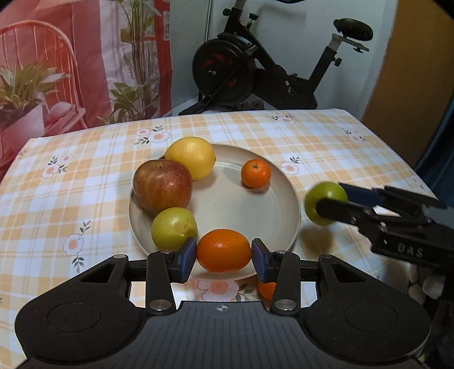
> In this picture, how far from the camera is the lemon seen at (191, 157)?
25 cm.
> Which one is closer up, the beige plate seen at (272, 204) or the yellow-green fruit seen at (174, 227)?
The yellow-green fruit.
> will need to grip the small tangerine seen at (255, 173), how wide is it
4 cm.
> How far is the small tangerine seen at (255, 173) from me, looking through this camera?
26 cm.
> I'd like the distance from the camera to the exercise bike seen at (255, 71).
112 cm.
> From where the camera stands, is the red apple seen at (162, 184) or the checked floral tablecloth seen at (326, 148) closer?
The red apple.
